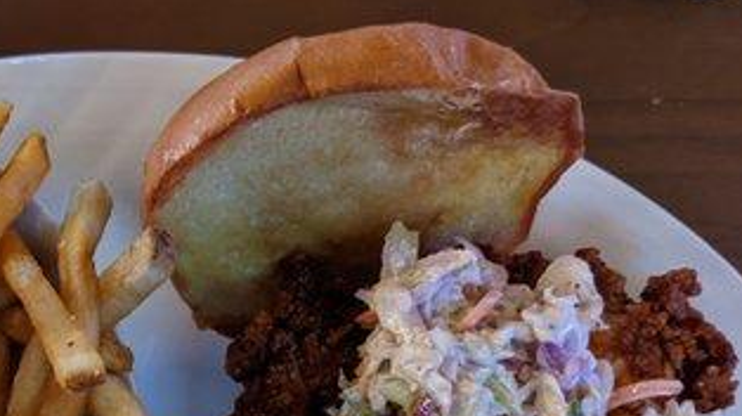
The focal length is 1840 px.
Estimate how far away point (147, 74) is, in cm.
50.1
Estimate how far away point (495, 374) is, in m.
0.432
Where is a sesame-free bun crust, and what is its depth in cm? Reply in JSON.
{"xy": [353, 157], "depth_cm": 45.3}
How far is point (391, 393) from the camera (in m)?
0.436
